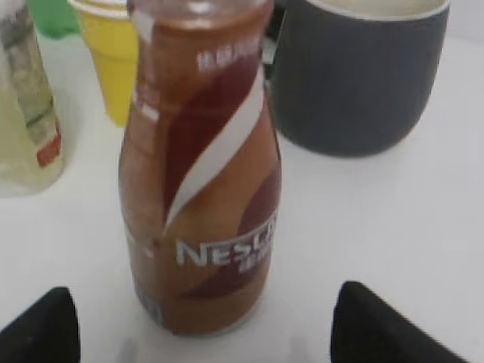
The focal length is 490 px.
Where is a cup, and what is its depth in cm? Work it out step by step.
Pixel: (357, 60)
Edge pixels: (272, 78), (434, 78)
Size in pixels = 434 - 272 = 162 px
Actual size ≈ 8.4 cm
Depth = focal length × actual size / size in pixels = 490 × 8.4 / 162 = 25.4 cm
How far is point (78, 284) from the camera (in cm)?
21.6
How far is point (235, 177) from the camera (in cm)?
14.1
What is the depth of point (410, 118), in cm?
26.3
